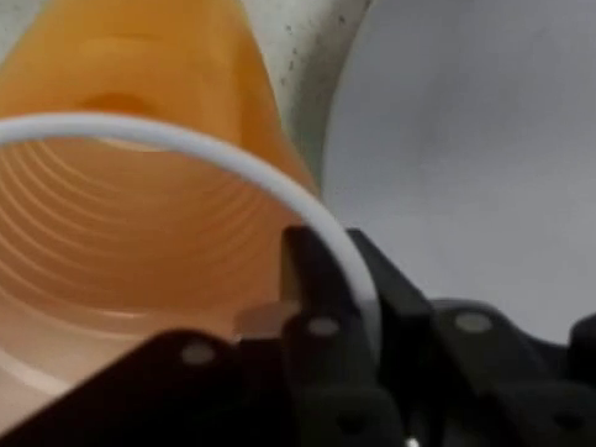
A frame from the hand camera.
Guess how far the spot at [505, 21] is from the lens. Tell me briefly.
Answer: Close to 11.1 inches.
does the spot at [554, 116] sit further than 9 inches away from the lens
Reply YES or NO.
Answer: YES
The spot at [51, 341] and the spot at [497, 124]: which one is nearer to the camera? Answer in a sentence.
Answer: Pretty sure it's the spot at [51, 341].
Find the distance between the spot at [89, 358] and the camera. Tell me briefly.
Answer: 7.8 inches, roughly.
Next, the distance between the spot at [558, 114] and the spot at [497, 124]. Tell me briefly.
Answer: Best guess: 0.7 inches.
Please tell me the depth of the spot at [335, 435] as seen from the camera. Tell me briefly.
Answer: 3.8 inches, roughly.
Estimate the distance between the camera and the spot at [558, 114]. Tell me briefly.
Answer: Roughly 11.9 inches.
